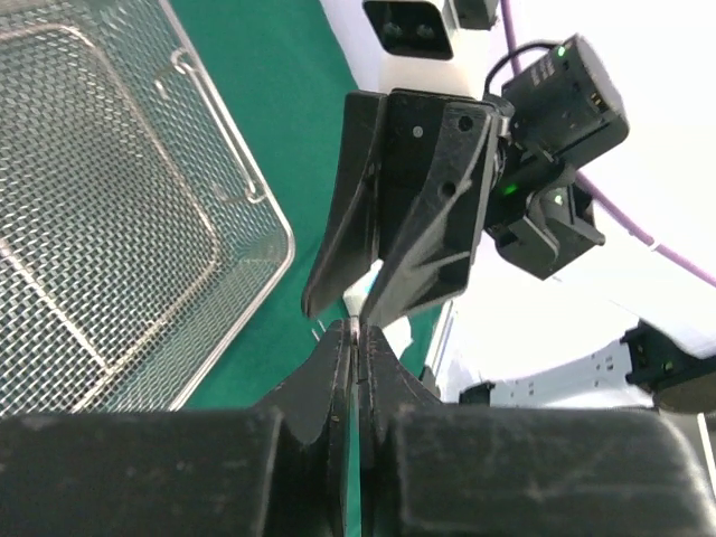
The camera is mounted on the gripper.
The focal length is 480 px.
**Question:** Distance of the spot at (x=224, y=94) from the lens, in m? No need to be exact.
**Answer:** 0.48 m.

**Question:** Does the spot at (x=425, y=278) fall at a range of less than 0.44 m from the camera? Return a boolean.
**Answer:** True

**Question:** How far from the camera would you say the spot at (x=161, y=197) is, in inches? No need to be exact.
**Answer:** 15 in.

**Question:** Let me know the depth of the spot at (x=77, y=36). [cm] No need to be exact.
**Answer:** 35 cm.

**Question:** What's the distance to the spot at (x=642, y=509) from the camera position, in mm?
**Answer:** 29 mm.

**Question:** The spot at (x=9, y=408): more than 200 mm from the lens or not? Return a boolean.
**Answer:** True

